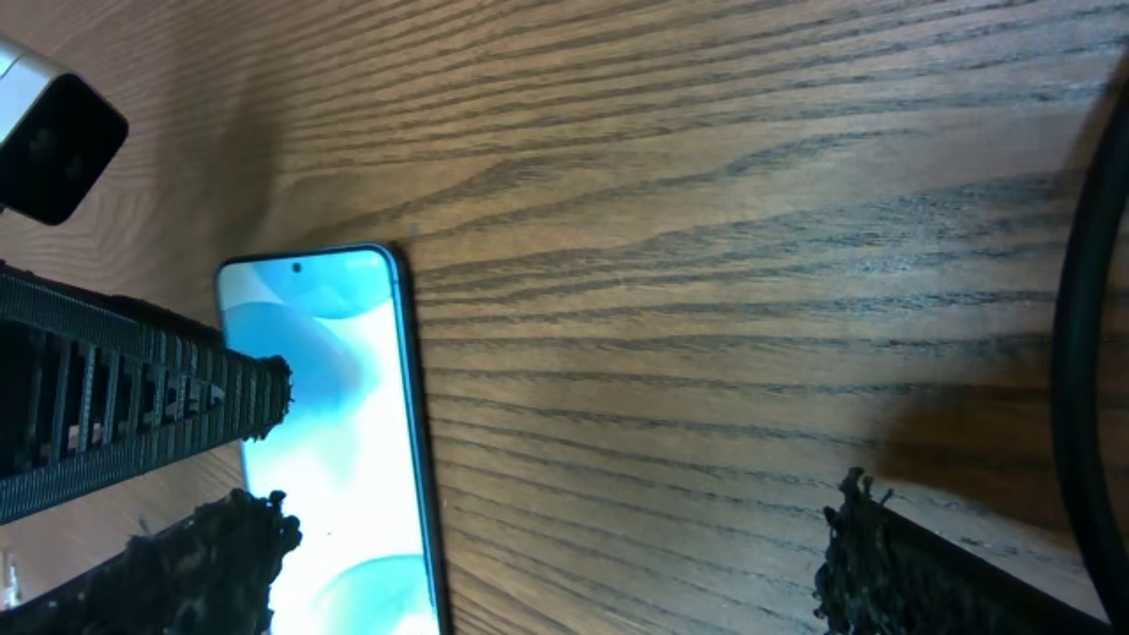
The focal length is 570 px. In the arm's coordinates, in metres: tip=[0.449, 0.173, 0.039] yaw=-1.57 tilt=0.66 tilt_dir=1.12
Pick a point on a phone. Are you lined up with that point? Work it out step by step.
Phone: pixel (311, 306)
Spot straight below the gripper: (675, 439)
Error right in the image ≈ -0.122 m
Error up in the image ≈ 0.022 m
Image right, in the arm's axes = (cos(yaw), sin(yaw)) = (cos(-1.57), sin(-1.57)) = (0.001, -1.000)
Image up, in the arm's axes = (-sin(yaw), cos(yaw)) = (1.000, 0.001)
Move = error right × image right + error up × image up = -0.122 × (0.001, -1.000) + 0.022 × (1.000, 0.001) = (0.022, 0.122) m
Goal = tip + move = (0.449, 0.173) + (0.022, 0.122) = (0.471, 0.295) m
Distance to move = √(0.022² + 0.122²) = 0.124 m
Lined up (within 0.02 m)? 0.124 ≥ 0.02, so no
